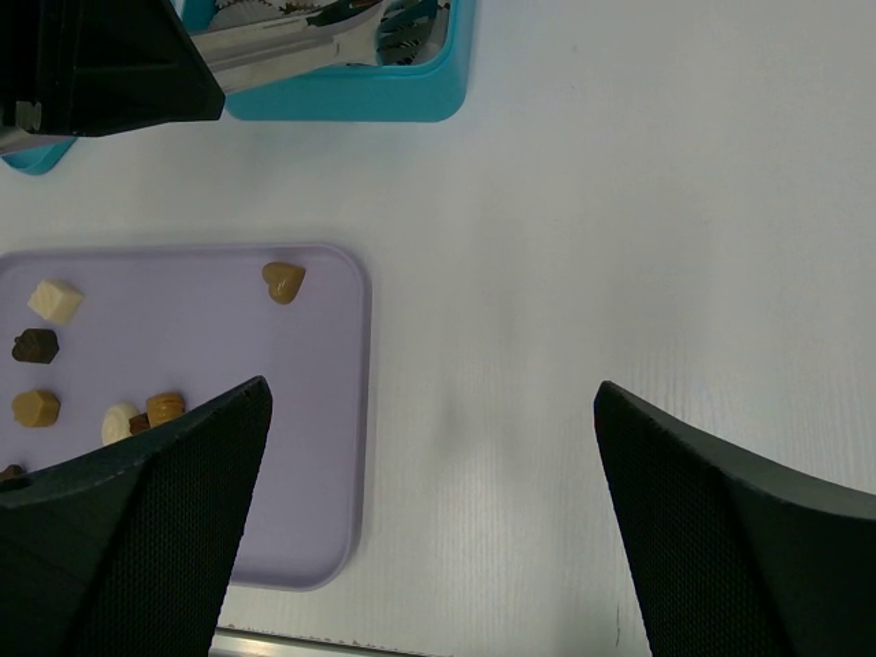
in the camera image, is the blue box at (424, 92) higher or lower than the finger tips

Higher

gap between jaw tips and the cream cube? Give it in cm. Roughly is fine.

About 36 centimetres

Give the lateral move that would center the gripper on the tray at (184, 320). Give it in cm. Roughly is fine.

18 centimetres left

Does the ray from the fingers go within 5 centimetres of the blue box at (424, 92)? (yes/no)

Yes

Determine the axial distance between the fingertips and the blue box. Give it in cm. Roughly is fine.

About 24 centimetres

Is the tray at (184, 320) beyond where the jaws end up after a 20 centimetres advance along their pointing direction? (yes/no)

No

